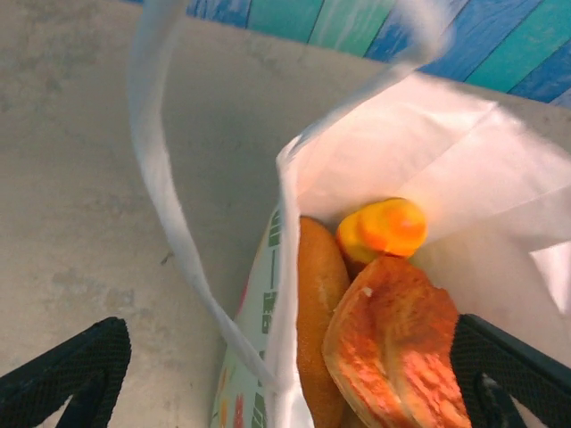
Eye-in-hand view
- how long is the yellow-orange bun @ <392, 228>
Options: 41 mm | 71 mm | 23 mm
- 71 mm
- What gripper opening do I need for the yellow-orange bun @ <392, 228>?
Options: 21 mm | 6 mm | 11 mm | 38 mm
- 38 mm
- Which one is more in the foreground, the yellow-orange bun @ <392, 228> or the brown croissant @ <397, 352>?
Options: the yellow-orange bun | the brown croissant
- the brown croissant
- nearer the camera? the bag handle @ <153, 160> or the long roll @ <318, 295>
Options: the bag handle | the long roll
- the long roll
